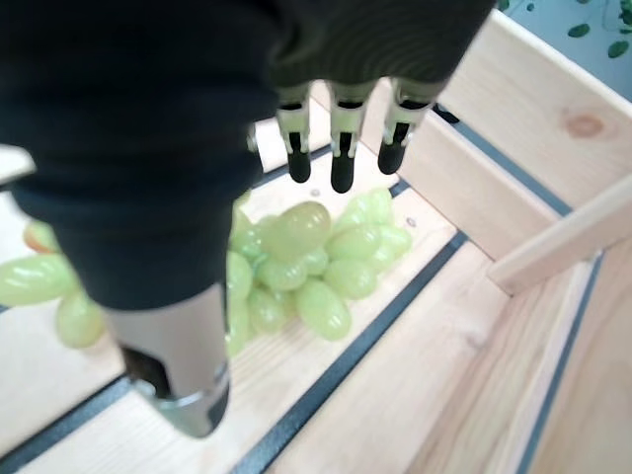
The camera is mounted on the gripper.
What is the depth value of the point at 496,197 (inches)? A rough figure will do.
11 in.

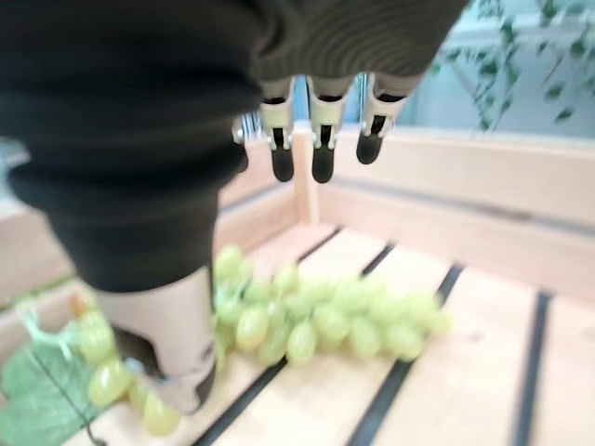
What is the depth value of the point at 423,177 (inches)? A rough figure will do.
12 in.

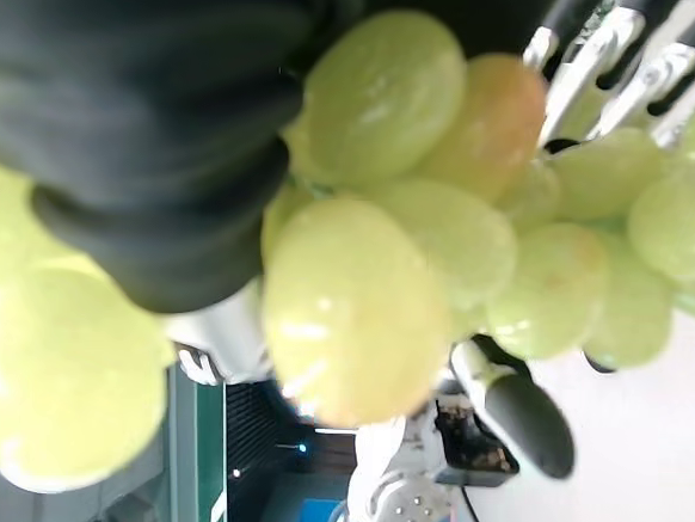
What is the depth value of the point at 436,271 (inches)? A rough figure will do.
3 in.

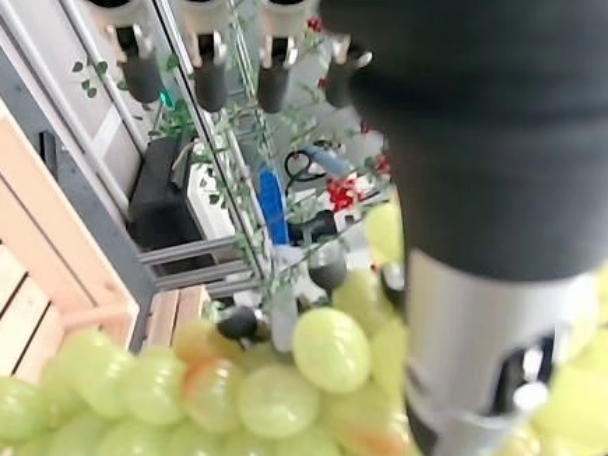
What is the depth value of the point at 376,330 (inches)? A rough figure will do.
5 in.

